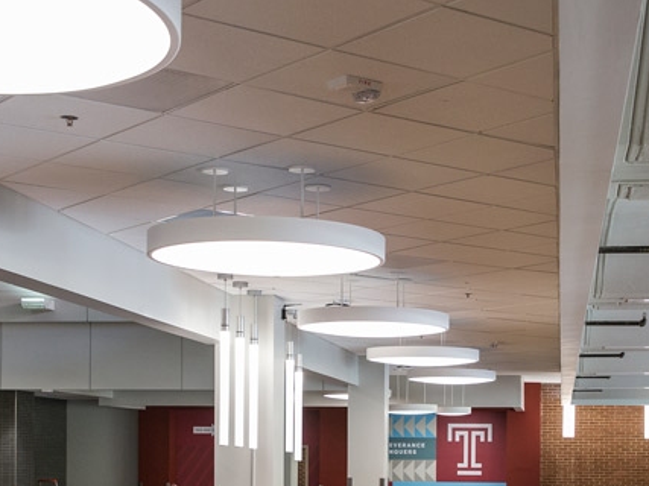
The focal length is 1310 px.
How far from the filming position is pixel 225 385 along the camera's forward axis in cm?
923

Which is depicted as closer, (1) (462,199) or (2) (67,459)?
(1) (462,199)

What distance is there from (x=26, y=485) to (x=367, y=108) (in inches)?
484

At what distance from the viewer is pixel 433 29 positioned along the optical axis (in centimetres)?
405

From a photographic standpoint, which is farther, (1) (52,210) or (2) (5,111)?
(1) (52,210)

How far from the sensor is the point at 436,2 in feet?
12.5

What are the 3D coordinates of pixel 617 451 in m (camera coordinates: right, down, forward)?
(5.60, 4.00, 25.09)

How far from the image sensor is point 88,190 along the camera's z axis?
664 cm

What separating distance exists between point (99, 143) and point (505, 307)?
6.56 meters

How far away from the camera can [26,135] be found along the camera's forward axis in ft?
18.0

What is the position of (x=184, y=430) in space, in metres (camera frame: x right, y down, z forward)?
(-2.26, 3.03, 21.05)

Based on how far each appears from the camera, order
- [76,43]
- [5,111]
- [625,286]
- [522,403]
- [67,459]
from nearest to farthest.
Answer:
1. [76,43]
2. [5,111]
3. [625,286]
4. [67,459]
5. [522,403]

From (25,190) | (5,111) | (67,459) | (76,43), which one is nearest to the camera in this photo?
(76,43)

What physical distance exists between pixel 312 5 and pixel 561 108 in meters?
0.79

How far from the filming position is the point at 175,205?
7.04 meters

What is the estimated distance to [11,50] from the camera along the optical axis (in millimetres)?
2896

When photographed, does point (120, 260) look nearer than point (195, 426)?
Yes

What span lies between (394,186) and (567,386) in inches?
425

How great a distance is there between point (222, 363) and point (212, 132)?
3933mm

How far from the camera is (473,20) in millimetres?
3972

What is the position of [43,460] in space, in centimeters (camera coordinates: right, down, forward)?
(-368, 285, 1696)

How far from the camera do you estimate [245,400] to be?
9881 millimetres

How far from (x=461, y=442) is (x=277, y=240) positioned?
20.4 metres
